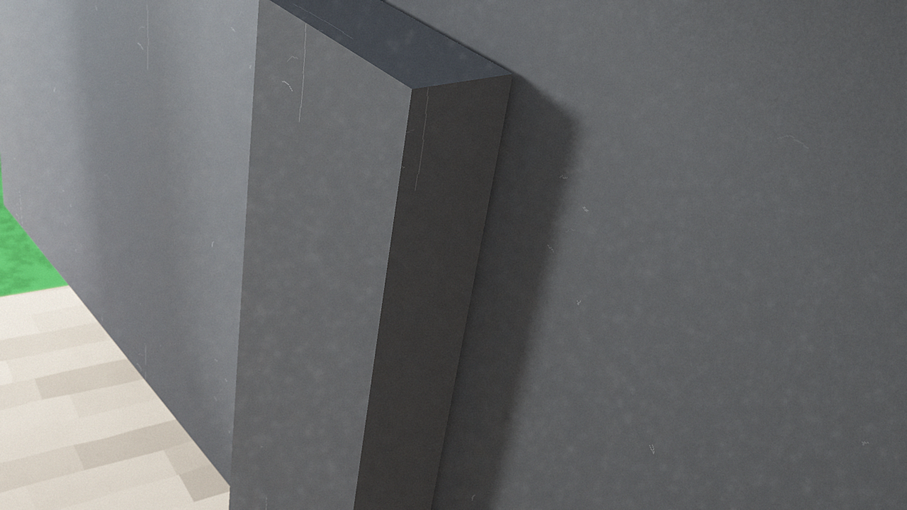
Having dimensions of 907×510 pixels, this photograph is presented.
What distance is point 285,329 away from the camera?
251mm

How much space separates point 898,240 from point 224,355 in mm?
239

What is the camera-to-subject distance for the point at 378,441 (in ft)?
0.779

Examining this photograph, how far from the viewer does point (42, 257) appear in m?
1.821

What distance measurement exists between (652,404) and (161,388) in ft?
0.803

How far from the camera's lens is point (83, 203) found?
41.7 cm

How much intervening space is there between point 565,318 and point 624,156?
38 mm

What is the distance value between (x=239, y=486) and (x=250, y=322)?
0.055 meters

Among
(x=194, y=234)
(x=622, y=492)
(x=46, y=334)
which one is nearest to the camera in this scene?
(x=622, y=492)

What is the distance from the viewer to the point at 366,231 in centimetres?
21.4

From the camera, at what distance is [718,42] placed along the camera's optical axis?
170 millimetres

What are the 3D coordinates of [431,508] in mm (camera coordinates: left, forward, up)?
(6, 267, -64)

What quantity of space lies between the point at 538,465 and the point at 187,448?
0.318m

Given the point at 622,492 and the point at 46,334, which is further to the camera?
the point at 46,334

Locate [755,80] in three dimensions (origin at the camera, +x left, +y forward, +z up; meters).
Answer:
(-0.048, 0.167, 0.028)

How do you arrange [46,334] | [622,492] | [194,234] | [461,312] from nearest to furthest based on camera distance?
[622,492]
[461,312]
[194,234]
[46,334]

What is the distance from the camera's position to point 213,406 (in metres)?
0.361

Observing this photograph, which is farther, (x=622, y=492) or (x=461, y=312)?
(x=461, y=312)

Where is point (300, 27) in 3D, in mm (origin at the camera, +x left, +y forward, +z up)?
(32, 217, 47)

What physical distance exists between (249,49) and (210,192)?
0.056m

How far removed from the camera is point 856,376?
0.538ft

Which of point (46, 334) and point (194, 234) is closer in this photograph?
point (194, 234)

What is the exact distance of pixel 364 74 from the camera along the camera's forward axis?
0.666ft
